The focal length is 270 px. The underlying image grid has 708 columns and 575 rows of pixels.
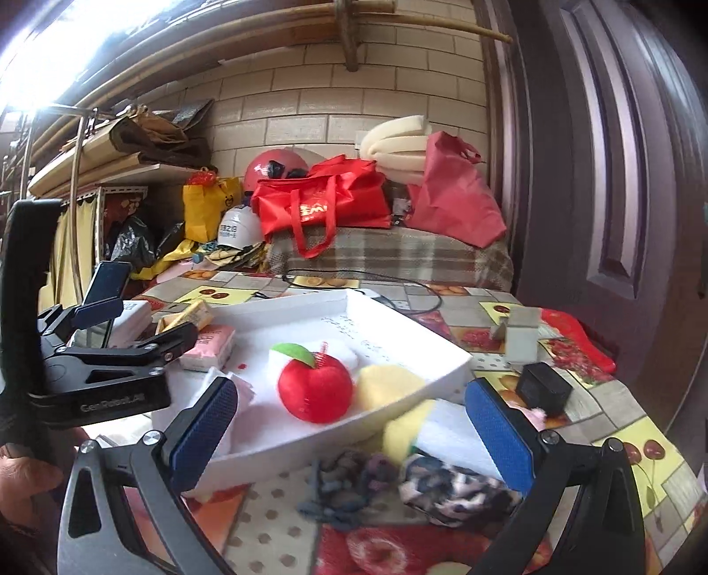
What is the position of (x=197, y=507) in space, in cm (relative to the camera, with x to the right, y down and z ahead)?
(-10.5, 14.1, 12.4)

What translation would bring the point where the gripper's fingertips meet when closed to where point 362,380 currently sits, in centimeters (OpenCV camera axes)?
(1.0, 3.8, 11.6)

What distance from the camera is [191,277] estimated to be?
0.628 metres

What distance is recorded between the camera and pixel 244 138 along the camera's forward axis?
988mm

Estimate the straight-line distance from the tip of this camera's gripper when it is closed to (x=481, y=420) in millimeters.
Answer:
64

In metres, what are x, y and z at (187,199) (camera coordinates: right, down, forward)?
(-0.579, -0.359, 0.798)

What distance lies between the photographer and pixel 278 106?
0.937 m

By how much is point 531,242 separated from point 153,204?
1460 mm

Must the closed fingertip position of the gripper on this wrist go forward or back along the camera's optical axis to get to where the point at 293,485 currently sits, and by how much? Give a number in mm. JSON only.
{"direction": "forward", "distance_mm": 32}

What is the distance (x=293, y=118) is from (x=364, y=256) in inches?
28.62

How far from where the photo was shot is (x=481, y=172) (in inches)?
35.10

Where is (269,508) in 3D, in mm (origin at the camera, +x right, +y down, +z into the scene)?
(-55, 140, 139)

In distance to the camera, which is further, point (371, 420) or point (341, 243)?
point (341, 243)

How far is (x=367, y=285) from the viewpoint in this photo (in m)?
0.633

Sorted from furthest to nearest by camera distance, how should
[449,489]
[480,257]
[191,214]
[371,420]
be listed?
[191,214], [480,257], [371,420], [449,489]

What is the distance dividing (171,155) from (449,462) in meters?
1.113

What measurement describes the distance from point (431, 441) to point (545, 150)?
882mm

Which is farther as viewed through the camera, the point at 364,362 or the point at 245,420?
the point at 364,362

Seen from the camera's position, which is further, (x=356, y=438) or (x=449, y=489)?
(x=356, y=438)

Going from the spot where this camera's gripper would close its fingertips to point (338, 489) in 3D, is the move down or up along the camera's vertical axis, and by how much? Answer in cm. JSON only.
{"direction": "down", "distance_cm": 8.6}

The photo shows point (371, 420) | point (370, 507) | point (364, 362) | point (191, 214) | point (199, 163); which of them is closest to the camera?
point (370, 507)

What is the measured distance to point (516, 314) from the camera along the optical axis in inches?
13.13

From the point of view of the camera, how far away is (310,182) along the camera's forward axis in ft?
2.424

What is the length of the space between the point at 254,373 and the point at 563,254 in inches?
35.18

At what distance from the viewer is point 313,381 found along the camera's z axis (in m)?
0.209

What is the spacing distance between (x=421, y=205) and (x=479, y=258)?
0.222 m

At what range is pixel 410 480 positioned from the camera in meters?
0.136
